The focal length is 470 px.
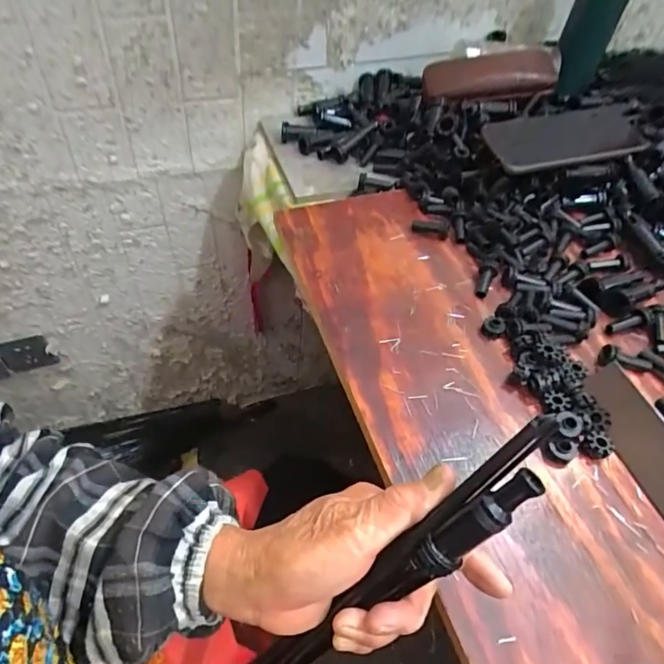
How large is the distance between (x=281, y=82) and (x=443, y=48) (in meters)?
0.25

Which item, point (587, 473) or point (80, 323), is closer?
point (587, 473)

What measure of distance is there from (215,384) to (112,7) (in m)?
0.81

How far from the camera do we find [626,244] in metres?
0.51

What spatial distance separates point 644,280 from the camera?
1.566 ft

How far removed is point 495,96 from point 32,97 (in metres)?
0.56

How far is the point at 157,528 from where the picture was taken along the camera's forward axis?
24.6 centimetres

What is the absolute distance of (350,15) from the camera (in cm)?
66.1

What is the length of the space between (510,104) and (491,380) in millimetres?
405

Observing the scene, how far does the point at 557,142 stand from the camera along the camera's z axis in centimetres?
59.9

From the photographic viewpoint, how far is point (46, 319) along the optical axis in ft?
2.69

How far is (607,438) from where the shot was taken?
1.184 ft

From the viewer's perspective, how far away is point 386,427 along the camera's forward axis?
364 mm

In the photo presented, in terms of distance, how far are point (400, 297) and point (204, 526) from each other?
11.00 inches

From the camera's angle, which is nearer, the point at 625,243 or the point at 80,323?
the point at 625,243

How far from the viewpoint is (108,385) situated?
3.375 ft

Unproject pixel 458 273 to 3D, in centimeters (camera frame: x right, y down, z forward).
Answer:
(12.4, -5.7, 48.3)

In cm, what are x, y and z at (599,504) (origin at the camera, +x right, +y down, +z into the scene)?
(18.3, 12.0, 33.6)

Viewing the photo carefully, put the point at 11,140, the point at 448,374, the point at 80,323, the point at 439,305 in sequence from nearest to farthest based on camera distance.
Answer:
the point at 448,374, the point at 439,305, the point at 11,140, the point at 80,323

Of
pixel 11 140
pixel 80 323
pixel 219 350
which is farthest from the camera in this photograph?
pixel 219 350

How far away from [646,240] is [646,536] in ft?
1.02

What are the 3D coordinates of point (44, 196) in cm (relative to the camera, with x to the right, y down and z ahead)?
(-40.6, -18.9, 65.1)
